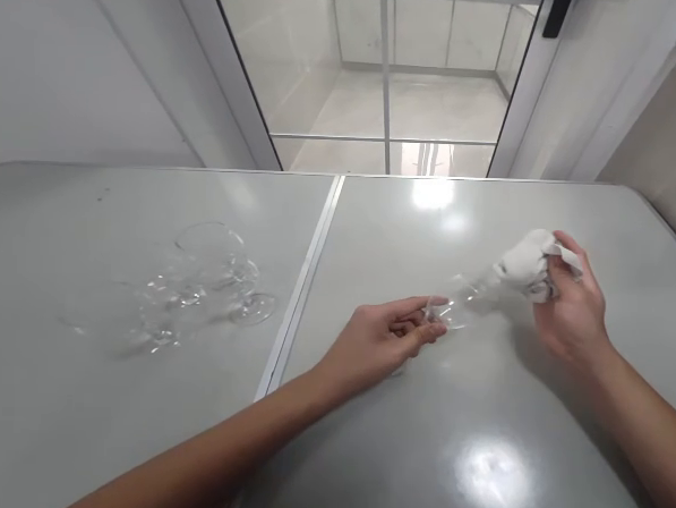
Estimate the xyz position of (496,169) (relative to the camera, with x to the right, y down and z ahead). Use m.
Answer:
(0.498, -0.349, 1.017)

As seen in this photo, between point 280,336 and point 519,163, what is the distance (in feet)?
2.924

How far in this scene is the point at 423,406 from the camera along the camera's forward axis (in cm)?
40.5

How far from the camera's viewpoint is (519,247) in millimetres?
364

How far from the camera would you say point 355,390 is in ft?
1.228

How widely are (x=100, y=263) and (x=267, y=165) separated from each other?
2.177 feet

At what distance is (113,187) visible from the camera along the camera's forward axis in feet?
2.364

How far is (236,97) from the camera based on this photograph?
889 mm

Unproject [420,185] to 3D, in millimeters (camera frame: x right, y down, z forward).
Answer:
(671, -755, 2861)

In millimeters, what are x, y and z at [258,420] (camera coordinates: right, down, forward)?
(-58, 184, 385)

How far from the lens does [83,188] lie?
710 mm

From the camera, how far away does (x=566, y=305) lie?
0.327m

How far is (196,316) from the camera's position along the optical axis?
53.8 centimetres

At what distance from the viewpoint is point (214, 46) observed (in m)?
0.768

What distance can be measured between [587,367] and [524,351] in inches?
3.57
